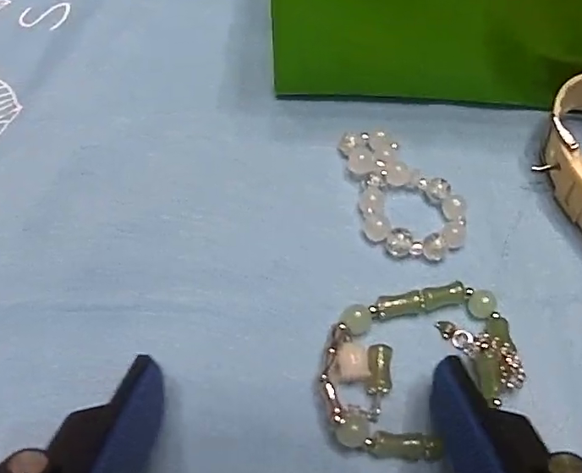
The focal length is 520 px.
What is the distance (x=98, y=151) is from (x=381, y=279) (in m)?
0.106

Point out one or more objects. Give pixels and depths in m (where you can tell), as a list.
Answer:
- green box (506, 14): 0.147 m
- green bracelet (404, 361)

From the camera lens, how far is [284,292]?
14.4cm

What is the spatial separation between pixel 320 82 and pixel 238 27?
58 millimetres

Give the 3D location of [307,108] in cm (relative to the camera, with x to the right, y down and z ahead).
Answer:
(0.6, -4.6, 18.2)

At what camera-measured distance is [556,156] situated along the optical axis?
0.509ft

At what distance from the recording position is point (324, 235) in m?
0.154

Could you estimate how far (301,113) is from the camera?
0.181 meters

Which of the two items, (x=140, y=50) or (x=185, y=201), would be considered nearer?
(x=185, y=201)

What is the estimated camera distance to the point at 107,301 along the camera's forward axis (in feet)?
0.468

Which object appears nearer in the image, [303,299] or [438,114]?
[303,299]

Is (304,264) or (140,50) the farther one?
(140,50)

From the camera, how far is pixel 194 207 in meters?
0.160

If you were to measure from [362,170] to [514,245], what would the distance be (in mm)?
54

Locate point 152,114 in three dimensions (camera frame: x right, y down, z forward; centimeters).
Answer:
(-5.0, -4.4, 18.2)

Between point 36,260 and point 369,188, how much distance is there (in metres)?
0.107

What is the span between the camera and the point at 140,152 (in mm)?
172

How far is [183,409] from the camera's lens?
0.126 m
